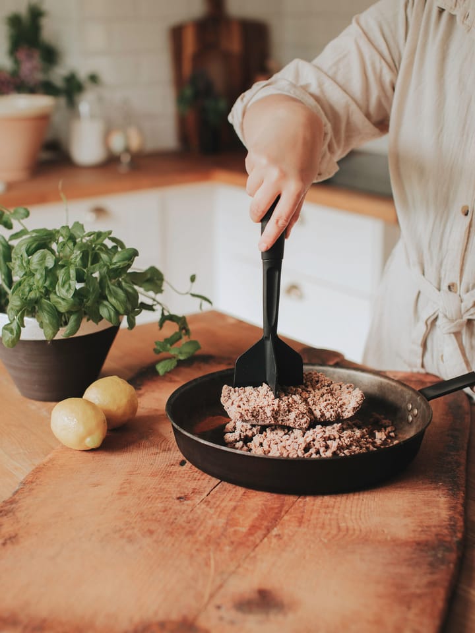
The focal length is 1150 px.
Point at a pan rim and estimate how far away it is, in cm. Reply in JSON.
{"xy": [297, 459], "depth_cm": 116.5}
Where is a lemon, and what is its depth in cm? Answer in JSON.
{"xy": [78, 424], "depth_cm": 128.6}
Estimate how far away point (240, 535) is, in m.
1.13
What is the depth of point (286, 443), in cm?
123.4
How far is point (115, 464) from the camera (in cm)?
127.4
